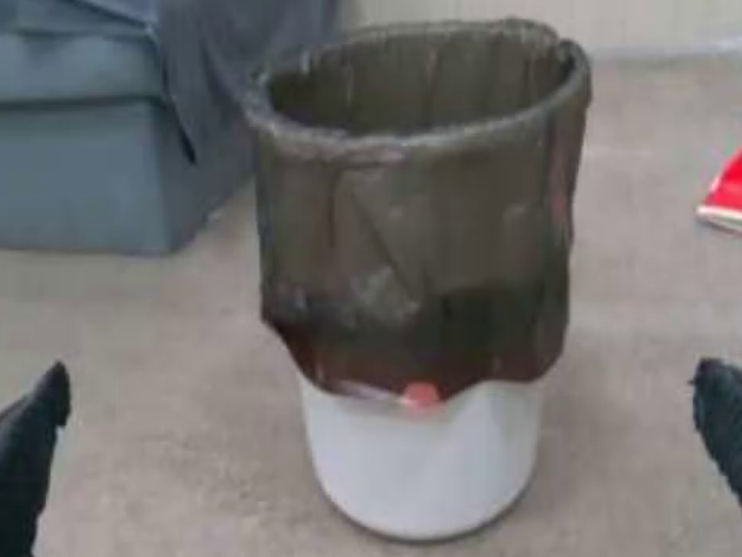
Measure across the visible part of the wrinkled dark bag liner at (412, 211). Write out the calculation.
Actual size: about 19.9 cm
Edge pixels: (258, 215), (570, 207)
Size in the image = sqrt((570 - 258)^2 + (215 - 207)^2) = 312 px
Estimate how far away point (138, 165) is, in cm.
105.0
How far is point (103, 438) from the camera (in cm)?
73.6
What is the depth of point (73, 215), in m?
1.123
